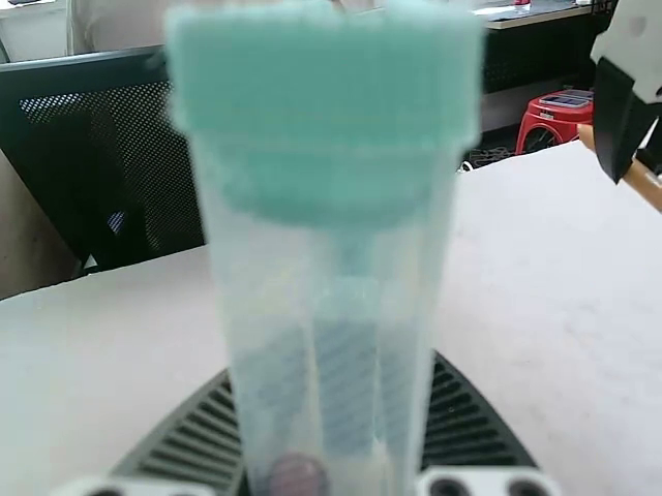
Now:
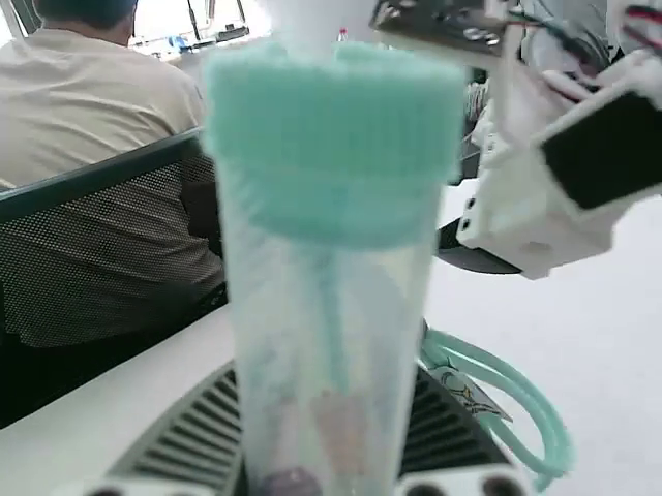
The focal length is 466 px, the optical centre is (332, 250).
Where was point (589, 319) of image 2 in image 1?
out of view
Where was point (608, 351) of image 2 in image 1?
out of view
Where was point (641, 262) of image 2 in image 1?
out of view
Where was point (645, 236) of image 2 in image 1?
out of view
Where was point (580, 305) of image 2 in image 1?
out of view
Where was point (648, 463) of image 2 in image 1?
out of view
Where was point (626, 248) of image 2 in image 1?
out of view
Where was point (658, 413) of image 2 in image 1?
out of view
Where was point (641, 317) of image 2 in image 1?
out of view
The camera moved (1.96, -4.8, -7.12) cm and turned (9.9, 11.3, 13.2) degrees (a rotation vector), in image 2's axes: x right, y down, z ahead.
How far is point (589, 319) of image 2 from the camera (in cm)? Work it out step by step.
Same point in image 1: out of view, so can't triangulate
Estimated depth ~ 38.6 cm
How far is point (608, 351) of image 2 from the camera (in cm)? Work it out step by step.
Same point in image 1: out of view, so can't triangulate
Estimated depth ~ 35.1 cm
